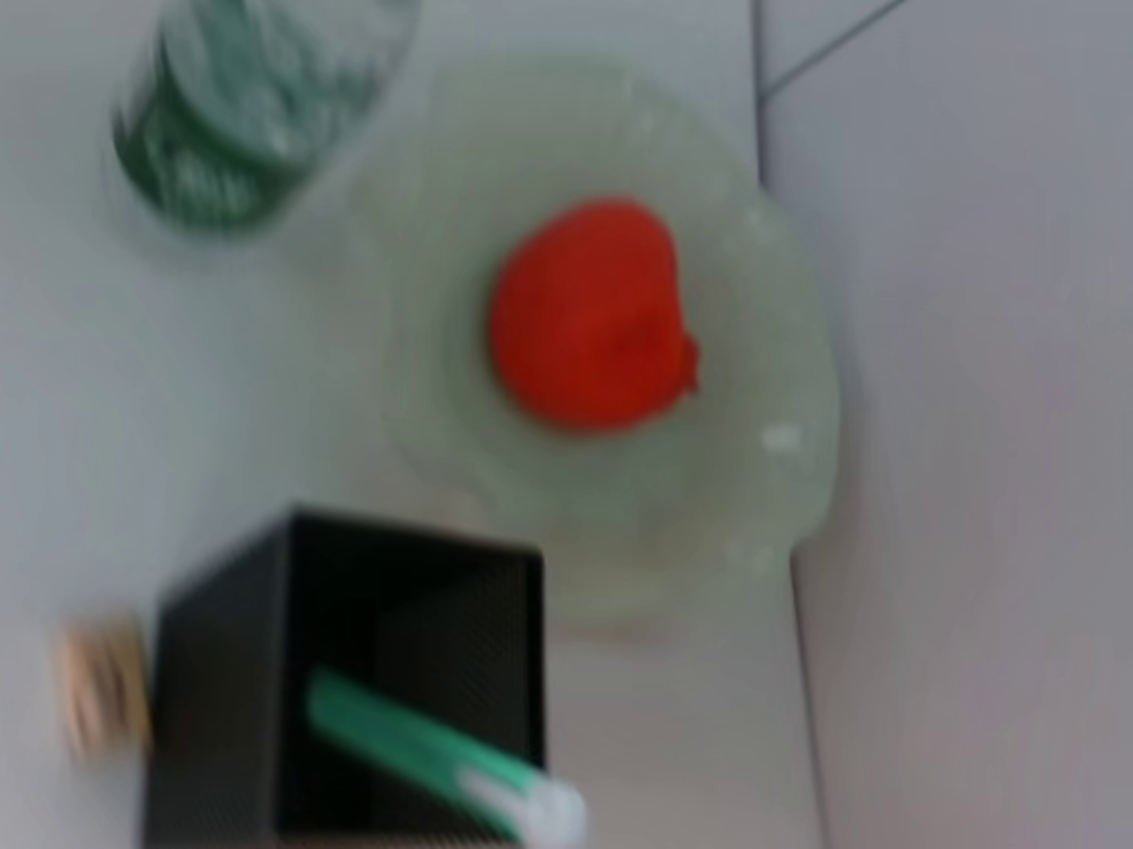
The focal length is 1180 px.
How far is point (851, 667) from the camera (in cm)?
46.8
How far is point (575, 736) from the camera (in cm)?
43.6
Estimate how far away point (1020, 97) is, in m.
0.46
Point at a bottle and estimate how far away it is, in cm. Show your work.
Position in the image: (261, 75)
Edge pixels: (168, 4), (365, 117)
Apparent span = sqrt((365 - 168)^2 + (117 - 4)^2) = 227 px
Physical span ≈ 6.1 cm
Depth = focal length * physical span / apparent span = 1180 * 6.1 / 227 = 31.7 cm
